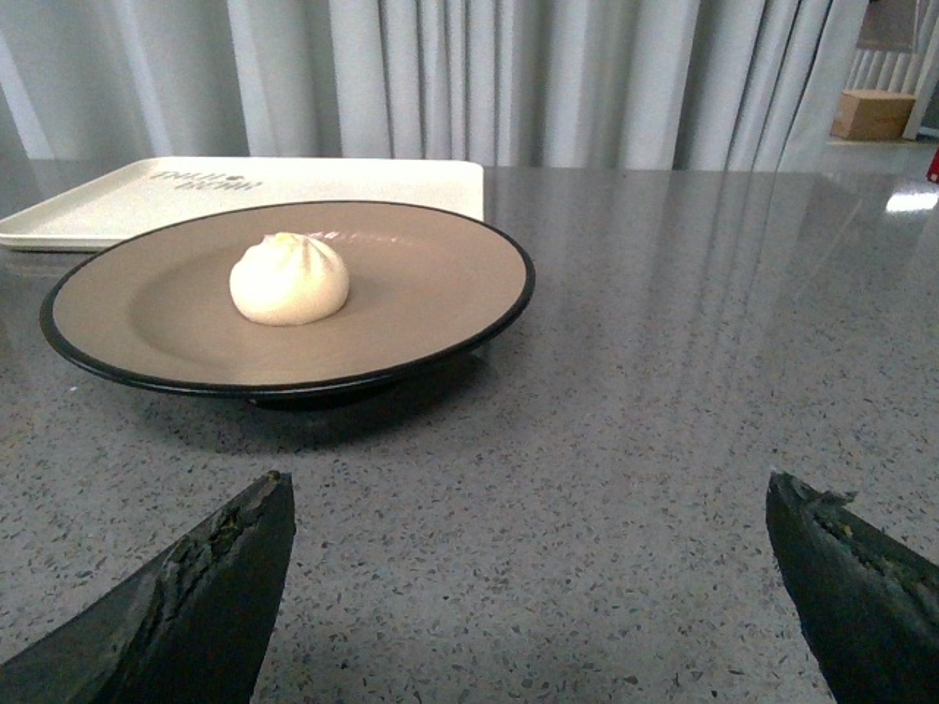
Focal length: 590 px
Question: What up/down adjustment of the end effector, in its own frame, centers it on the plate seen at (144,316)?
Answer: 50 millimetres down

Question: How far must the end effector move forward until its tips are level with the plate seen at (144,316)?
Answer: 171 millimetres

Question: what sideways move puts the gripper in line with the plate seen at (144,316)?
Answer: 162 millimetres to the left

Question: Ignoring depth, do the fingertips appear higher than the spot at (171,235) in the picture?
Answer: no

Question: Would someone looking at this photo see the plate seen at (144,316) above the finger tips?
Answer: yes

